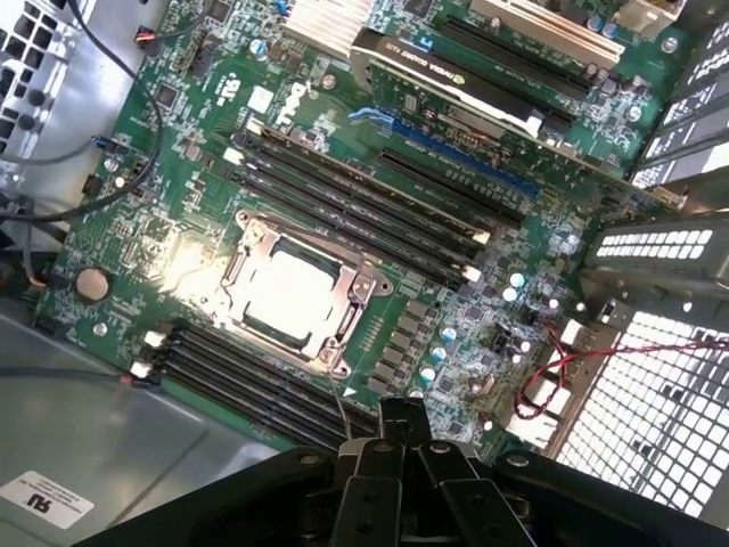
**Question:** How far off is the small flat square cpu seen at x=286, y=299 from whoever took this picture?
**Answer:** Roughly 26.2 cm from the viewpoint.

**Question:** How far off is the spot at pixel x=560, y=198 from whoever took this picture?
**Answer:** Roughly 25.7 cm from the viewpoint.

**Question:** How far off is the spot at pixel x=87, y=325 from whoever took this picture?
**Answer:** Roughly 27.9 cm from the viewpoint.

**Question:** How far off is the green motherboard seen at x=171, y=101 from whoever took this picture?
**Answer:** Roughly 26.7 cm from the viewpoint.

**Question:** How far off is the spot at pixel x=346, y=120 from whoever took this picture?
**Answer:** Roughly 26.2 cm from the viewpoint.

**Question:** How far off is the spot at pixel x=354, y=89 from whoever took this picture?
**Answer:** Roughly 26.1 cm from the viewpoint.

